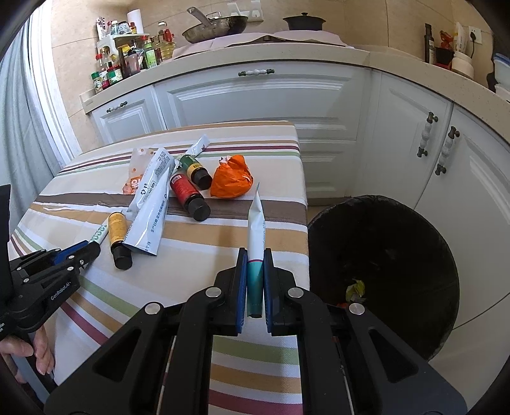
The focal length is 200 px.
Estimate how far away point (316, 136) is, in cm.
71.2
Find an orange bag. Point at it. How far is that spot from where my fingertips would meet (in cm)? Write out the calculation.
Where the fingertips would meet: pixel (257, 260), depth ≈ 12.9 cm
Orange bag: pixel (232, 179), depth ≈ 18.7 cm
Forward = object depth - fingertip depth = 18.7 - 12.9 = 5.8 cm
Right of the fingertips ≈ -2.3 cm
Down from the fingertips ≈ -6.2 cm
Total distance = √(forward² + right² + down²) = √(5.8² + (-2.3)² + (-6.2)²) = 8.8 cm
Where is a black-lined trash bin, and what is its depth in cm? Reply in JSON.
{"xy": [376, 241], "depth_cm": 31.6}
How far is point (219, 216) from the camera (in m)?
0.19
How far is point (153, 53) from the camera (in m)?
0.65
